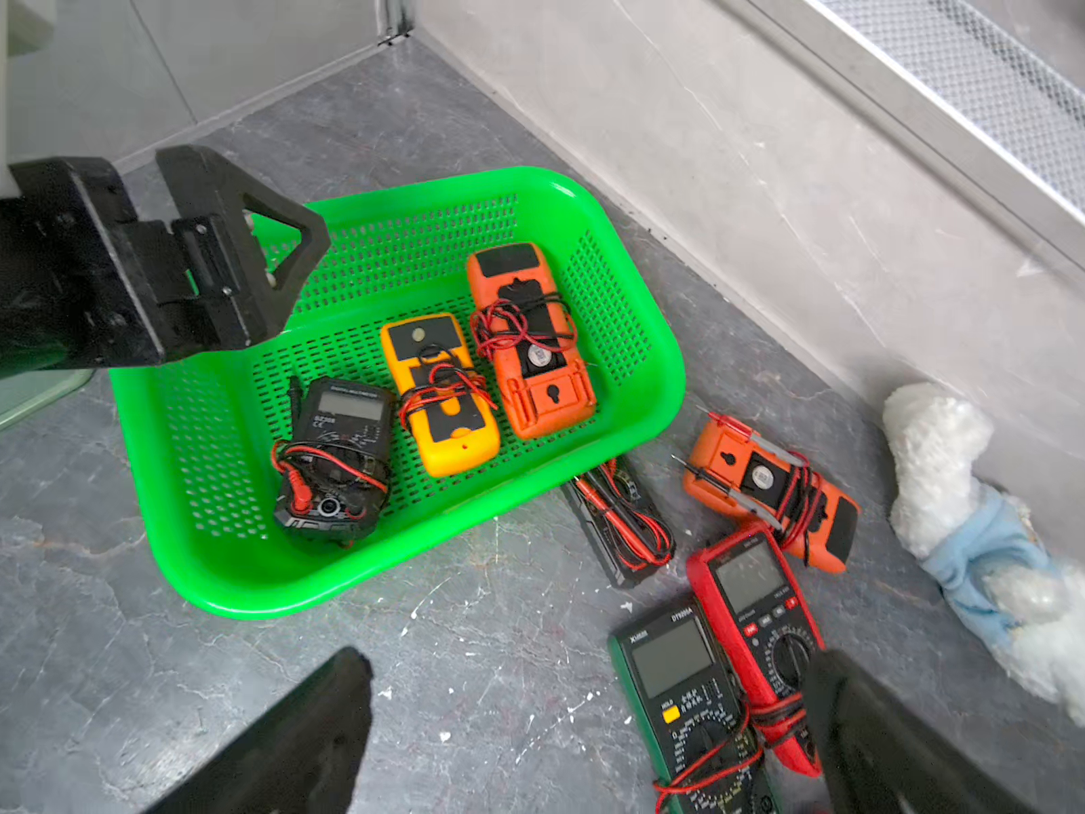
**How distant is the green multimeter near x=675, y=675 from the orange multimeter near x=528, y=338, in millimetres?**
Roughly 289 millimetres.

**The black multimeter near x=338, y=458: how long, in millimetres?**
Roughly 117 millimetres.

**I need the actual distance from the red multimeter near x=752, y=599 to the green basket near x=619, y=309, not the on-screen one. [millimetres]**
Roughly 265 millimetres.

